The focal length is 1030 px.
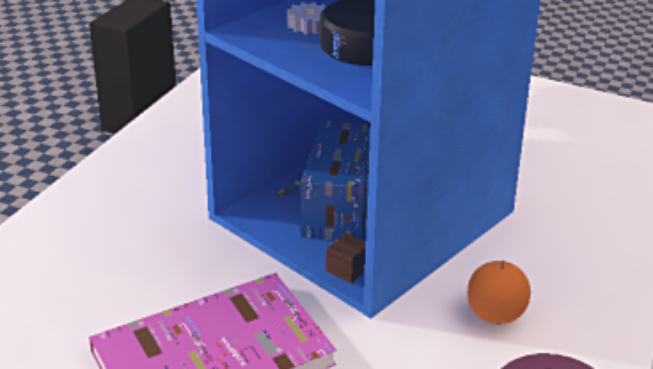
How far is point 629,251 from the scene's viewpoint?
3.602ft

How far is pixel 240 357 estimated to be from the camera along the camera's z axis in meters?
0.945

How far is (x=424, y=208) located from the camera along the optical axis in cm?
100.4

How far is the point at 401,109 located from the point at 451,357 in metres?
0.243

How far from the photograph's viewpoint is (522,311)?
38.68 inches

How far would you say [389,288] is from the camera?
1.015 metres

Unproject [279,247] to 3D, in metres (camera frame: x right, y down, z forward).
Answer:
(-0.047, 0.065, 1.088)

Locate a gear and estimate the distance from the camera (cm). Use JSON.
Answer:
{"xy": [304, 18], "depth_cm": 100.8}

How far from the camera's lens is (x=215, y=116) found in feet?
3.514

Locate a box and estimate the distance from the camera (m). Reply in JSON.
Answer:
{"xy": [336, 181], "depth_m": 1.061}

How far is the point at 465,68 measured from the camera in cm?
95.4

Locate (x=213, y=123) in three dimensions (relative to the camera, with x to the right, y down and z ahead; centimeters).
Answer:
(-11.4, -6.4, 107.4)

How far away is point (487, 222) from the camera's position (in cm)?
111.7
